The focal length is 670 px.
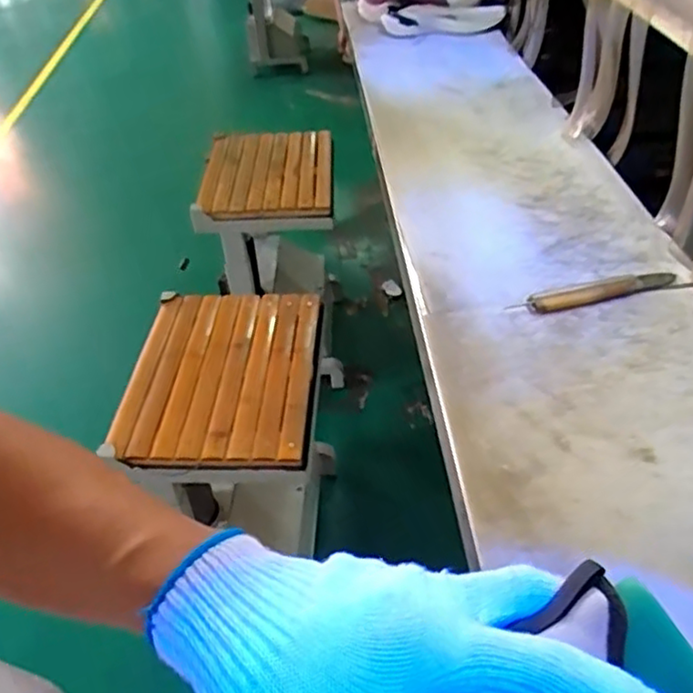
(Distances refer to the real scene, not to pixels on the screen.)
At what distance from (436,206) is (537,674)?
739 mm

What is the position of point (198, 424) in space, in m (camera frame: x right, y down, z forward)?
(-0.213, 0.112, 0.966)

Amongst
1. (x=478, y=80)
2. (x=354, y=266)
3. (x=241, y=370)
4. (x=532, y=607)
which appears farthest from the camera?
(x=354, y=266)

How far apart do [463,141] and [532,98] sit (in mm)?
203

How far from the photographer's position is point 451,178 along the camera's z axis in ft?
3.158

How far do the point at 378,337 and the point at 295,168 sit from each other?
21.71 inches

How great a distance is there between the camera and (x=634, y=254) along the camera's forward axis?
774 millimetres

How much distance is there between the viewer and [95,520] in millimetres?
295

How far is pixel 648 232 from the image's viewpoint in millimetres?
798

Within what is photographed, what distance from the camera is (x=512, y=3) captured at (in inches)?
54.18

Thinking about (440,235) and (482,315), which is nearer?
(482,315)

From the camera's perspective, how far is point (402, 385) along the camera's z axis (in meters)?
1.683

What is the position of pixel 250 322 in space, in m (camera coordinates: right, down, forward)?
(-0.162, -0.041, 1.135)

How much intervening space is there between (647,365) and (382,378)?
1.099m

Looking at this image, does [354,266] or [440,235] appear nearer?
[440,235]

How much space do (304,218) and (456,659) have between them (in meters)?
1.238

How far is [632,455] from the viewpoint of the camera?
561 mm

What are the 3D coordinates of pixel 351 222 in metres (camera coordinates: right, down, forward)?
(0.017, -0.421, 2.288)

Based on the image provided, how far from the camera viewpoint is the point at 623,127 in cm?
94.0

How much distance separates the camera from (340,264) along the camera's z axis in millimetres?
2256

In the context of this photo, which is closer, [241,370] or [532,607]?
[532,607]

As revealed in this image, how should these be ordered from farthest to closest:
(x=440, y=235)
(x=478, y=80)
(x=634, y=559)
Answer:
(x=478, y=80) → (x=440, y=235) → (x=634, y=559)

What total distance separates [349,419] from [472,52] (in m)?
0.851
